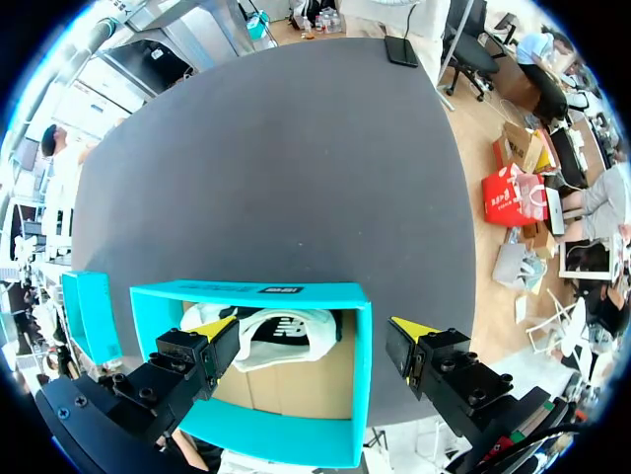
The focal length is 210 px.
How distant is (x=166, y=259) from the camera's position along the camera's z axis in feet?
1.283

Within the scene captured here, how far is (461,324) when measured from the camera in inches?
11.80

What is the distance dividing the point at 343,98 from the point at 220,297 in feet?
1.399

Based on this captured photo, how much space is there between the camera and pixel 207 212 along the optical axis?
0.381m

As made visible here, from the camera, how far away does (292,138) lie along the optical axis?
1.202 feet

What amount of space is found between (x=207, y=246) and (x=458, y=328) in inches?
20.27

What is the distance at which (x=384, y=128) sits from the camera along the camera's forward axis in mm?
344

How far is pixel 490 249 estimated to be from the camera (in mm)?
964

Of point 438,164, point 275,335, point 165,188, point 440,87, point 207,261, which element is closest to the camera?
point 275,335

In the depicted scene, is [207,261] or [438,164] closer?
[438,164]

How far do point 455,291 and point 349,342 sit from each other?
0.692 feet

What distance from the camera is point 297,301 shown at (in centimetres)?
20.9

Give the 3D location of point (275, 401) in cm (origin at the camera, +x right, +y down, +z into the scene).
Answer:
(-7.8, 32.5, 32.9)

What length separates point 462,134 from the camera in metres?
1.019

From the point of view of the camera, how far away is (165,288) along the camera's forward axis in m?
0.261

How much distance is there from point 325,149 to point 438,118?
0.263m

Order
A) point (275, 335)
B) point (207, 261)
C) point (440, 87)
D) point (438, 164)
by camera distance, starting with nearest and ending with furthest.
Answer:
1. point (275, 335)
2. point (438, 164)
3. point (207, 261)
4. point (440, 87)

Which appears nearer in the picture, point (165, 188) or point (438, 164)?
point (438, 164)

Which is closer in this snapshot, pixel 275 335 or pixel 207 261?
pixel 275 335

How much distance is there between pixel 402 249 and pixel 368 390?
0.226 m

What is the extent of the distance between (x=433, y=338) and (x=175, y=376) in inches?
3.93

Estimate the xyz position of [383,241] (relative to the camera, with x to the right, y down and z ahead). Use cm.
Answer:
(11.4, 0.0, 33.2)

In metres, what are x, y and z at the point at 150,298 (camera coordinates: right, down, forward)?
(-0.299, 0.104, 0.285)
